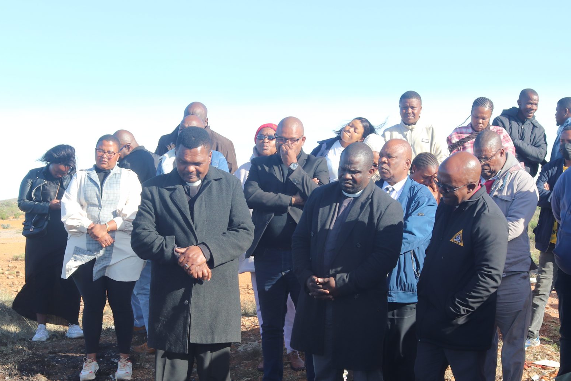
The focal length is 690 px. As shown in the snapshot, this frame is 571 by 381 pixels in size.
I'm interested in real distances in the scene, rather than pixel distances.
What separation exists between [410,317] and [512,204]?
130cm

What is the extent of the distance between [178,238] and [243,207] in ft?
1.81

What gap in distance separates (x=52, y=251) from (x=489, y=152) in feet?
16.6

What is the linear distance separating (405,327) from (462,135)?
3.17 metres

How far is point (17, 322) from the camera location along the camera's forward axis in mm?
9314

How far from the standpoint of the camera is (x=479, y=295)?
181 inches

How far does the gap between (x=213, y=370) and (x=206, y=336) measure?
0.28m

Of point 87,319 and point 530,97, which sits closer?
point 87,319

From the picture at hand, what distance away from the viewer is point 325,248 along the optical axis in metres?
5.01

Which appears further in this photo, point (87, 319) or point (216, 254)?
point (87, 319)

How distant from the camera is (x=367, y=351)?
479 cm

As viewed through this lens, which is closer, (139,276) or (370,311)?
(370,311)

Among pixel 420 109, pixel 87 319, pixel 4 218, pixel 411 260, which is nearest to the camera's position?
pixel 411 260

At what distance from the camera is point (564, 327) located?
5.89 meters

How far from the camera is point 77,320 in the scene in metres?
8.35

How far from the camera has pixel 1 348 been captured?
26.6 feet

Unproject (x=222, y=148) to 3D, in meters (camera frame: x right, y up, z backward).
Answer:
(-0.73, 0.49, -8.04)

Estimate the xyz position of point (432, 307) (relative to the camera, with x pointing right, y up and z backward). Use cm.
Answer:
(101, -81, -481)

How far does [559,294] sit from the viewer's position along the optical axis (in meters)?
6.03

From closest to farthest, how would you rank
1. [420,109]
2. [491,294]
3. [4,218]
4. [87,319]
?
[491,294] < [87,319] < [420,109] < [4,218]

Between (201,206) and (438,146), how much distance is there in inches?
163

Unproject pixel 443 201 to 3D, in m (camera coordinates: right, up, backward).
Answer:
(1.11, -0.08, -4.98)

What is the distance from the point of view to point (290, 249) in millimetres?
6380
